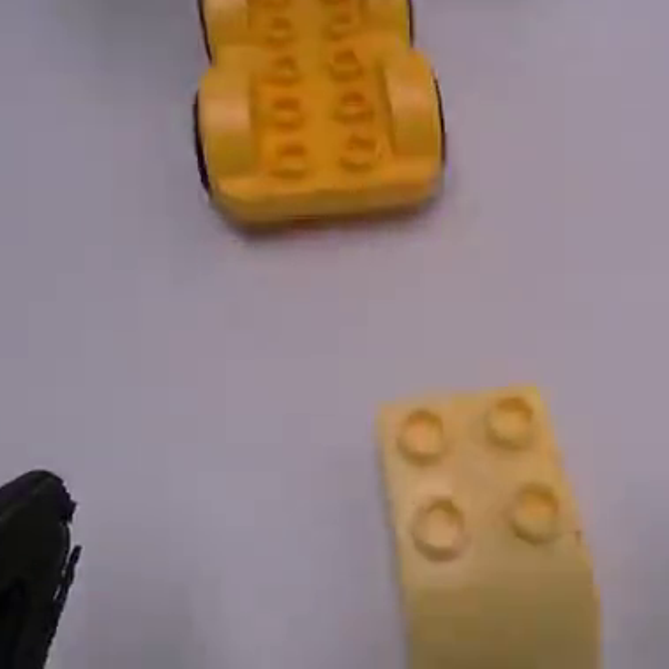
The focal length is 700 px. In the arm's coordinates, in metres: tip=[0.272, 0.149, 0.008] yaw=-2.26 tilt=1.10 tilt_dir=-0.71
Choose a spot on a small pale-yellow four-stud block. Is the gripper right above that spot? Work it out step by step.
Small pale-yellow four-stud block: pixel (502, 599)
Spot straight below the gripper: (398, 549)
Gap right in the image ≈ 0.016 m
Gap up in the image ≈ -0.007 m
Image right, in the arm's axes = (cos(yaw), sin(yaw)) = (cos(-2.26), sin(-2.26)) = (-0.636, -0.772)
Image up, in the arm's axes = (-sin(yaw), cos(yaw)) = (0.772, -0.636)
Move = gap right × image right + gap up × image up = 0.016 × (-0.636, -0.772) + (-0.007) × (0.772, -0.636) = (-0.016, -0.008) m
Goal = tip + move = (0.272, 0.149) + (-0.016, -0.008) = (0.256, 0.141) m
Length of the move = √((-0.016)² + (-0.008)²) = 0.018 m
Lined up (within 0.02 m)? 0.018 < 0.02, so yes
